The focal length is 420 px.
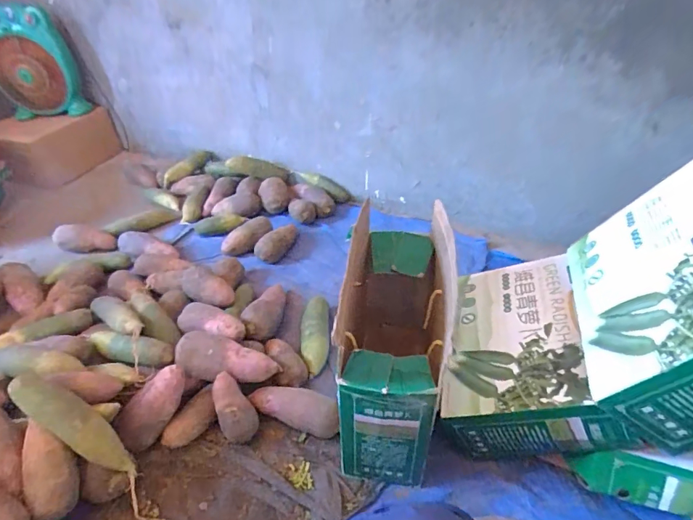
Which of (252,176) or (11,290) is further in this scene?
(252,176)

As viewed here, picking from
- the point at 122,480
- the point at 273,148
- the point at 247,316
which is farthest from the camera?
the point at 273,148

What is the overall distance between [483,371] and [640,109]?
657 mm

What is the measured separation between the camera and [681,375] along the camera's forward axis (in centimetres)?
45.5

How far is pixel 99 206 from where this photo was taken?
142.0cm

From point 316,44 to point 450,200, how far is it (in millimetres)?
557

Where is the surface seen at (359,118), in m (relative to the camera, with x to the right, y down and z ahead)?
(0.038, -0.417, 1.255)

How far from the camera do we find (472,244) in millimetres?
1165

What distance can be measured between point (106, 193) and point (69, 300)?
62.4cm

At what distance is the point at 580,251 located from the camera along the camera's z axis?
72.1cm

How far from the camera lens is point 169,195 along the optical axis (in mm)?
1354

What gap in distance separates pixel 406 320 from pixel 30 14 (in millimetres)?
1273

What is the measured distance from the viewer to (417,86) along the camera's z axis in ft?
3.681

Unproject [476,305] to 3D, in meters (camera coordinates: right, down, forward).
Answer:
(0.250, 0.087, 0.819)

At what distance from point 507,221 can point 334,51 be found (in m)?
0.650

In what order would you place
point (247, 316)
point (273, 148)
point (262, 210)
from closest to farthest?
1. point (247, 316)
2. point (262, 210)
3. point (273, 148)

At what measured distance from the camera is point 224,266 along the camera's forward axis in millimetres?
1055

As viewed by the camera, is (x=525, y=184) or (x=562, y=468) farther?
(x=525, y=184)

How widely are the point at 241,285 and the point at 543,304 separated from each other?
0.670 meters

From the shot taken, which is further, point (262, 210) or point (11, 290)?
point (262, 210)

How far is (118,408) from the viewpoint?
2.312ft

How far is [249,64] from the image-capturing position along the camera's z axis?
46.67 inches

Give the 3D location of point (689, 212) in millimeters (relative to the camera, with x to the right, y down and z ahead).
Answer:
(438, -61, 543)
